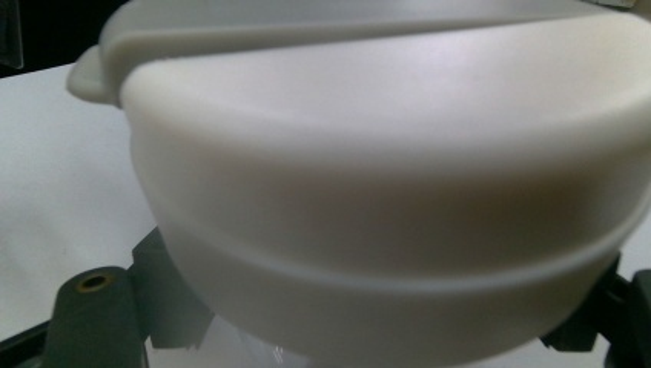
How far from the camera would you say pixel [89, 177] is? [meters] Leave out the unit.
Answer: 0.204
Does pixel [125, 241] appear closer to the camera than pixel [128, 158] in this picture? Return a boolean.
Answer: True
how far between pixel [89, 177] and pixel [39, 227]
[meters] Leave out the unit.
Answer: 0.043
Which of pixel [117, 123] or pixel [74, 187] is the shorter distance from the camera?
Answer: pixel [74, 187]
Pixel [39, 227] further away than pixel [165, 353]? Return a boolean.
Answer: True
